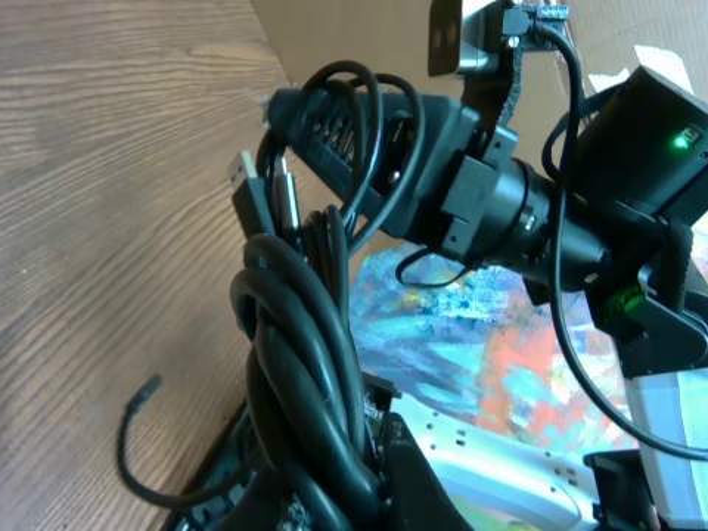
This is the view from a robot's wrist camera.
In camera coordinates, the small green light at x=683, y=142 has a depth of 8.8 in.
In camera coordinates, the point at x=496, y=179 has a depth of 8.3 in.
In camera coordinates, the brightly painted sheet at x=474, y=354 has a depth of 41.4 in.
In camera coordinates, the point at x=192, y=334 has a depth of 19.0 in.
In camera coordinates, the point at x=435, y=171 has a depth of 8.4 in.
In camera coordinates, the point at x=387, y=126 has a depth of 8.4 in.
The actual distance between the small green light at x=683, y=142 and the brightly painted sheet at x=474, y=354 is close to 34.4 in.
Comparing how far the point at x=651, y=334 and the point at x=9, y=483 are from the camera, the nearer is the point at x=651, y=334.
